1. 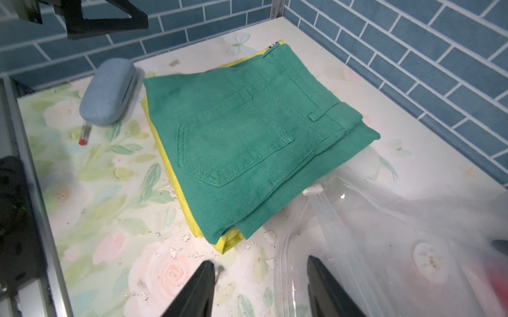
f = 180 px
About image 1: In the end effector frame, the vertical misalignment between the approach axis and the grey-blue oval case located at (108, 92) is 5.2 cm up.
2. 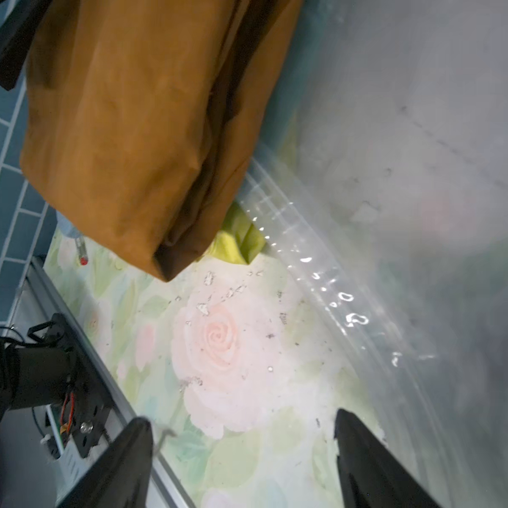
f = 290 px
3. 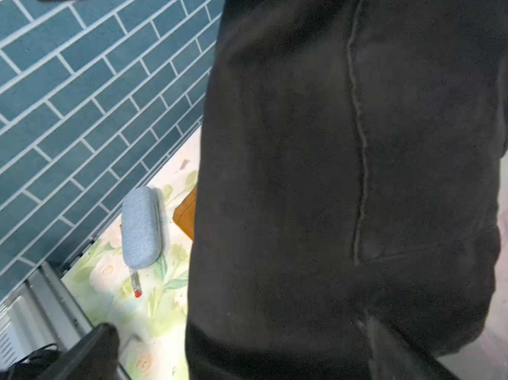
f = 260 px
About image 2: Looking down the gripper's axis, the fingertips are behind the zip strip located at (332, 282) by 9.1 cm.
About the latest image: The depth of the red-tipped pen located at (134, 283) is 41.8 cm.
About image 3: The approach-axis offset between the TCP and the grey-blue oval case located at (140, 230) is 29.2 cm.
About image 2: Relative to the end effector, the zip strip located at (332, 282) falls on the right.
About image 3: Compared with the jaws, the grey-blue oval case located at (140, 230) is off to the left.
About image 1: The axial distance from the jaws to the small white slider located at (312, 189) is 13.0 cm.
